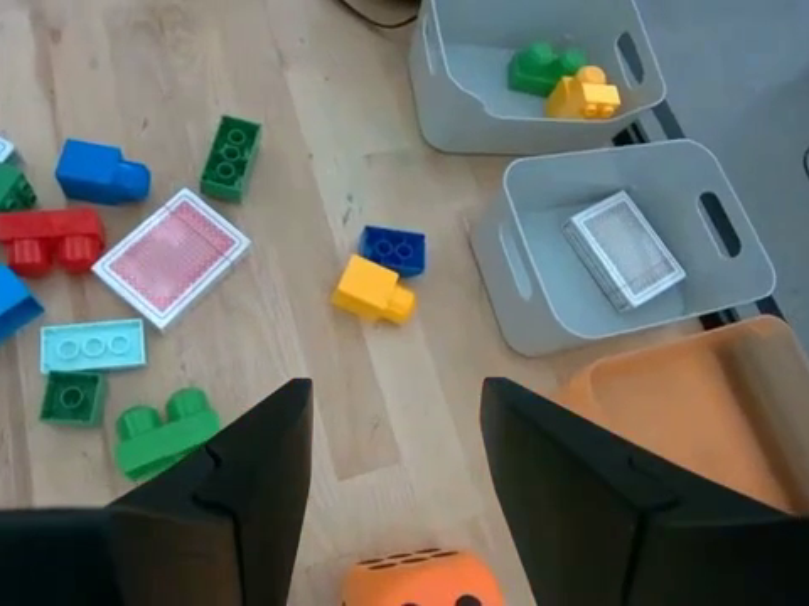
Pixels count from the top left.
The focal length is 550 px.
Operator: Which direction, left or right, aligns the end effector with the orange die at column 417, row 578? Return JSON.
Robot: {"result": "right"}
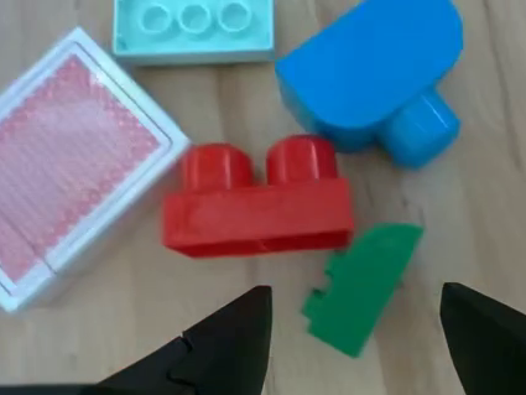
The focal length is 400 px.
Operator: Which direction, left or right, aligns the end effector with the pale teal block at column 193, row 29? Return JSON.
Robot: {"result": "left"}
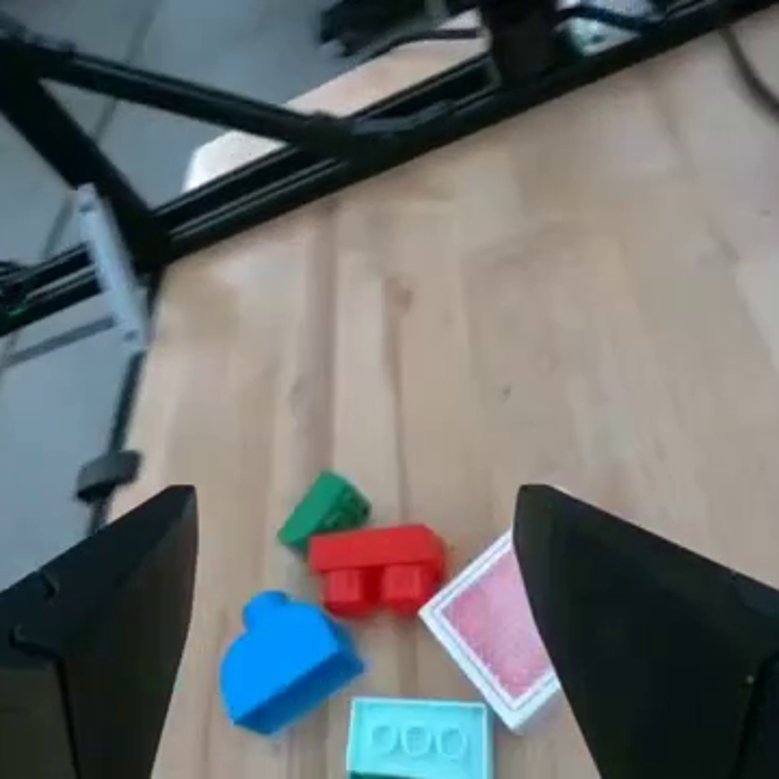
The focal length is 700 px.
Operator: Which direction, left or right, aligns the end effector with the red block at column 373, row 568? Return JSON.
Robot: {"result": "right"}
